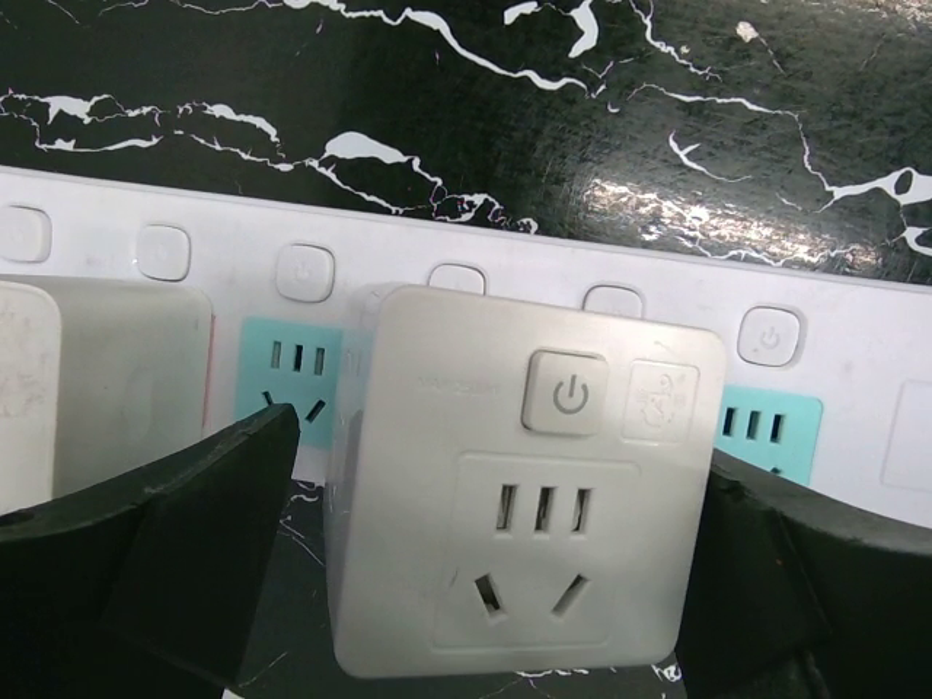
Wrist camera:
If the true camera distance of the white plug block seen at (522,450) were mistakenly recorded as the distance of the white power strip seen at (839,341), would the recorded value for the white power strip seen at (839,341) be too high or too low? too low
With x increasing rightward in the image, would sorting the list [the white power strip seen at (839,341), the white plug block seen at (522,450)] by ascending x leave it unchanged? no
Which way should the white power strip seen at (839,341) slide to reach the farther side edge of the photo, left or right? left
